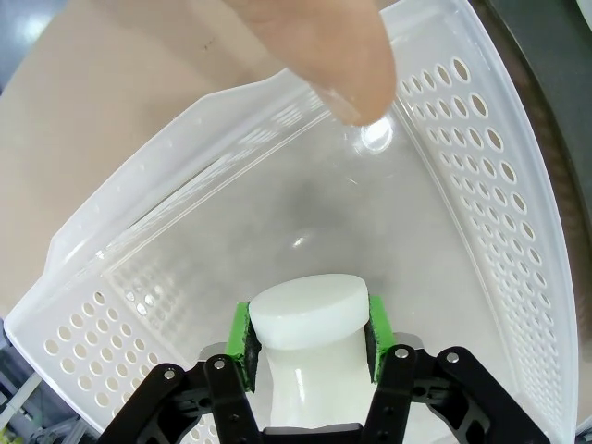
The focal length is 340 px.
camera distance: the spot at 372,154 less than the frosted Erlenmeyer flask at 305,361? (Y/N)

N

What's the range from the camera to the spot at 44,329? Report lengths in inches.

Estimated at 4.6 inches.

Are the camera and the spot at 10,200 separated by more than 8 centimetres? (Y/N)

Y

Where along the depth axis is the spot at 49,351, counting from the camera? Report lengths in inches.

4.5 inches.

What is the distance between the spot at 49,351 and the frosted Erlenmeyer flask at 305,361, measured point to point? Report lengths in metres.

It comes to 0.116 metres.

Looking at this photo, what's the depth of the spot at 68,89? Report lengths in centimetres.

Maybe 13.9 centimetres.

